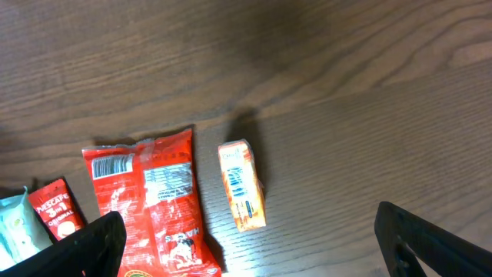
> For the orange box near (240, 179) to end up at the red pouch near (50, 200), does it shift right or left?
left
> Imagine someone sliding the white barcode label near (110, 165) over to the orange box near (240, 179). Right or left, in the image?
right
